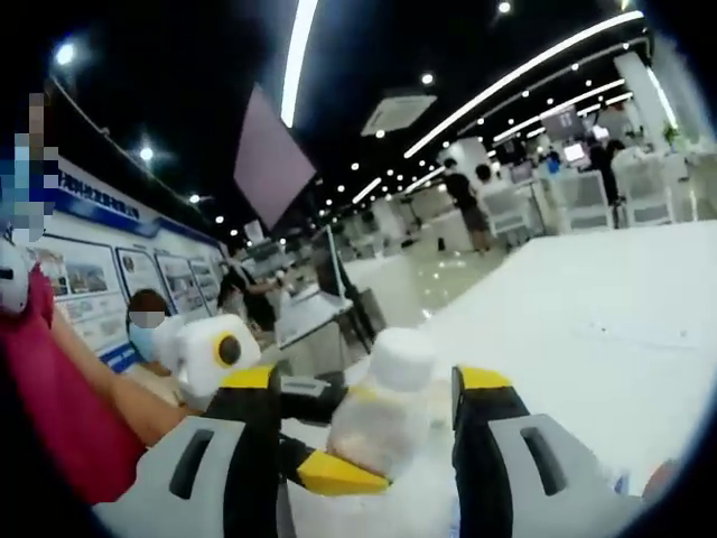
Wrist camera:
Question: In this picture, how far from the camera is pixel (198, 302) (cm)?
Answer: ~269.5 cm

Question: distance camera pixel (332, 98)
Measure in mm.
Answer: ~2534 mm

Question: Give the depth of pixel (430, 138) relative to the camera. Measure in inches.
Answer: ~179.3 in

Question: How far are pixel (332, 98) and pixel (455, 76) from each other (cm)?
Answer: ~199.3 cm

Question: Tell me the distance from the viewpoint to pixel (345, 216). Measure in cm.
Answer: ~475.4 cm

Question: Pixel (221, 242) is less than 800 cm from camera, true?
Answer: Yes

